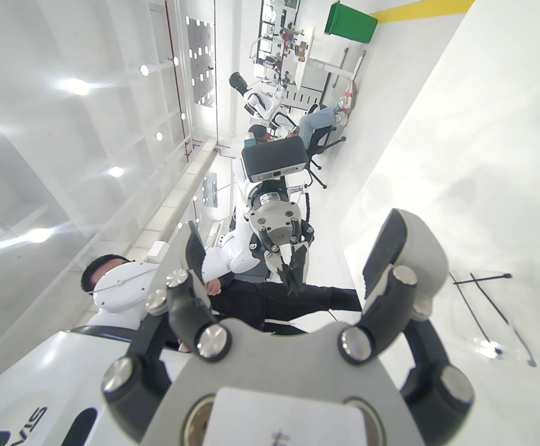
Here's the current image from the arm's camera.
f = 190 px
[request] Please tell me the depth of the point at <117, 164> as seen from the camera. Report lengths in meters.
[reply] 4.12
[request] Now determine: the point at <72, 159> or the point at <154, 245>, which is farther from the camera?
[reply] point at <154, 245>
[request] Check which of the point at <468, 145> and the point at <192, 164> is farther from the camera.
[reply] point at <192, 164>
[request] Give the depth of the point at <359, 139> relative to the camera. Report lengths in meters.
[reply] 1.90
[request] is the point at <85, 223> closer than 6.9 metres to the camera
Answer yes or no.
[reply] Yes.
